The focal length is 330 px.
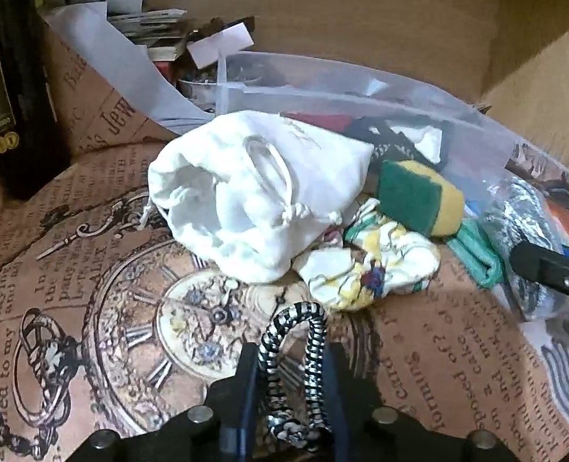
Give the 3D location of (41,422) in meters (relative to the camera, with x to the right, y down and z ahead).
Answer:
(-0.098, 0.071, 0.085)

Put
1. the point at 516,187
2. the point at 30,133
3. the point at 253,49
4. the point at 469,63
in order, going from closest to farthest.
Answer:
the point at 516,187
the point at 30,133
the point at 253,49
the point at 469,63

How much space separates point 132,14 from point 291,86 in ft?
0.624

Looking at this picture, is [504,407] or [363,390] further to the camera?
[504,407]

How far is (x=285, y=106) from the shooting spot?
18.5cm

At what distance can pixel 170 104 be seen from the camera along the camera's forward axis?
0.314 meters

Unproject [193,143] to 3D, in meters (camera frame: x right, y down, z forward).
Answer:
(-0.040, -0.039, 0.136)

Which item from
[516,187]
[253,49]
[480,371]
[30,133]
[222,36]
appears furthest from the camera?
[253,49]

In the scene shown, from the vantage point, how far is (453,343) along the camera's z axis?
138mm

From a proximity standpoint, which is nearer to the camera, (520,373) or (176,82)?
(520,373)

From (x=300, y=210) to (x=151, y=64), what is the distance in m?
0.264

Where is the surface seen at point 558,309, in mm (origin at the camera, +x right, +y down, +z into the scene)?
(165, 41, 141)

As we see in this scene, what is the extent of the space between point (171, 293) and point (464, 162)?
23.9 cm

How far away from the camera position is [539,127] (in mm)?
380

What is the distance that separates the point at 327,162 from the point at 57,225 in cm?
17.5

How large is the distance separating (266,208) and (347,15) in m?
0.416

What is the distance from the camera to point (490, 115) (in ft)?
1.583

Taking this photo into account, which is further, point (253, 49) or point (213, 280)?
point (253, 49)

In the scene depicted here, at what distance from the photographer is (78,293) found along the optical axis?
0.136m

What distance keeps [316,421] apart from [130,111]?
25.0 centimetres

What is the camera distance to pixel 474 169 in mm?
245

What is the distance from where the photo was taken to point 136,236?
0.180 meters

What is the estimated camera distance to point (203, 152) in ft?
0.434
